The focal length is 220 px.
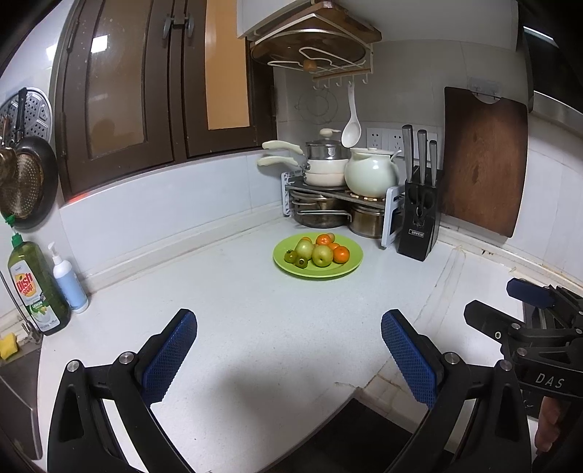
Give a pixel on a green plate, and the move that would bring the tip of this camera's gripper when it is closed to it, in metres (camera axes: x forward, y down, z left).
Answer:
[318, 273], offset (0.341, 0.022, -0.062)

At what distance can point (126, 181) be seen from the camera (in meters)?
0.457

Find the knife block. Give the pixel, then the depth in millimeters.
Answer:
[419,218], 487 millimeters

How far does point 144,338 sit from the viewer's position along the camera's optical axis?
326mm

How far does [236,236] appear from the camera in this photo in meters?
0.702

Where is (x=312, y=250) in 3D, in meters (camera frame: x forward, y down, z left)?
(0.525, 0.008, -0.054)

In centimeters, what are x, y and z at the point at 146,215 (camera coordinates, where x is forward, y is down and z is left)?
(51.6, -8.5, 38.7)

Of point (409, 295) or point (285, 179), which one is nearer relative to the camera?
point (409, 295)

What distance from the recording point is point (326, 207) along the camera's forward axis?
687 millimetres

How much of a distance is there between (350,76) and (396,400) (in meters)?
0.810

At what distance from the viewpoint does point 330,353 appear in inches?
12.06

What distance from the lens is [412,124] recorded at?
0.543 metres

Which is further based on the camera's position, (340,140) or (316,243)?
(340,140)

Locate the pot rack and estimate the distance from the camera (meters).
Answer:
(335, 193), 0.638 meters

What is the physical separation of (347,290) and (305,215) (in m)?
0.349

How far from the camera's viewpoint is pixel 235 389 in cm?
25.6

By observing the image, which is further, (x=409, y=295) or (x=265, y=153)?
(x=265, y=153)

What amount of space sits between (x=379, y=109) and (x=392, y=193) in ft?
1.131

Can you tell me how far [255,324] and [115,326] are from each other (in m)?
0.308

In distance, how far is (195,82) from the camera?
513 millimetres
